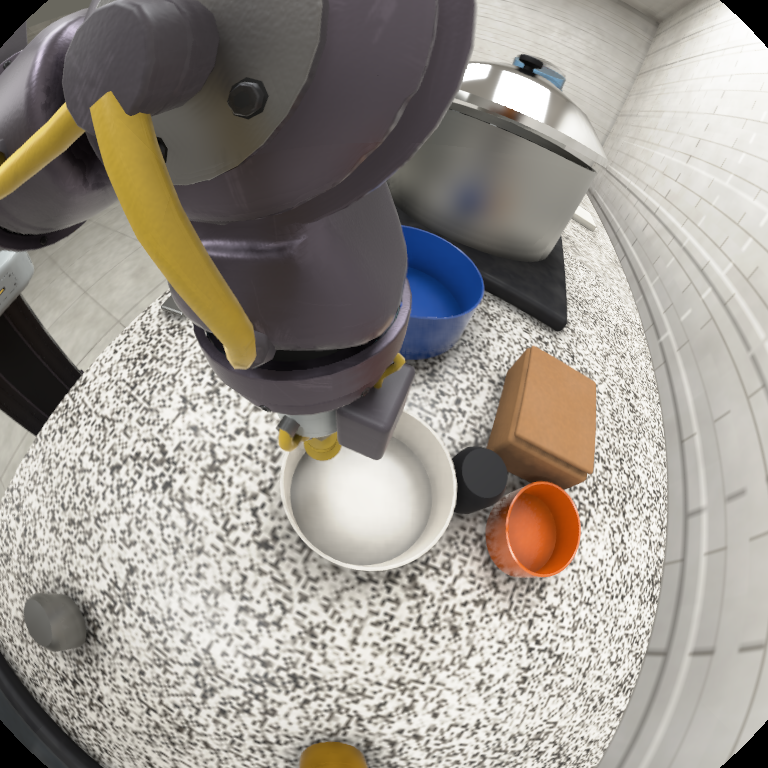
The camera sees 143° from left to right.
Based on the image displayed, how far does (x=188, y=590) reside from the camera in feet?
0.583

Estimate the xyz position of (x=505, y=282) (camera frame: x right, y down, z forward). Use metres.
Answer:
(0.185, -0.154, 0.426)

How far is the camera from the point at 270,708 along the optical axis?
0.136 m

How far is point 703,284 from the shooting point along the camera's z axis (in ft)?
1.933

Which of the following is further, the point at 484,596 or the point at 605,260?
the point at 605,260

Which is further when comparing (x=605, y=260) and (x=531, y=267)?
(x=605, y=260)

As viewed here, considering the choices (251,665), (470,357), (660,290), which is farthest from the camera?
(660,290)

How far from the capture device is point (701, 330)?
577mm

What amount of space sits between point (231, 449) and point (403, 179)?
48.7cm

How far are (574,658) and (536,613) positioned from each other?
8.9 cm

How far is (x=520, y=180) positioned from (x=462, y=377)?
305mm

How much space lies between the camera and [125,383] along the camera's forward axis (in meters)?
0.257

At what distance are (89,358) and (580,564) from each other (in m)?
2.052

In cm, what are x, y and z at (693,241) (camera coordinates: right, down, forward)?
(118.9, -54.7, 65.4)

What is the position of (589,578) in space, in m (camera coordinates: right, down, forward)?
(0.227, 0.215, 0.238)

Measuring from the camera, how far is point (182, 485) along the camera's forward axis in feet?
0.735

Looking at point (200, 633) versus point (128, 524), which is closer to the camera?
point (200, 633)

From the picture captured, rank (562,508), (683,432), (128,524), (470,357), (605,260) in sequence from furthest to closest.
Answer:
(605,260), (683,432), (470,357), (562,508), (128,524)

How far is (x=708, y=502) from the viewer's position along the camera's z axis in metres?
0.379

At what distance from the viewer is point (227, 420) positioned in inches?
10.49

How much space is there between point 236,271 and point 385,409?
0.239ft

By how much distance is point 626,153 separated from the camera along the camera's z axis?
1.387 meters

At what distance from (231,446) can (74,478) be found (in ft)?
0.633
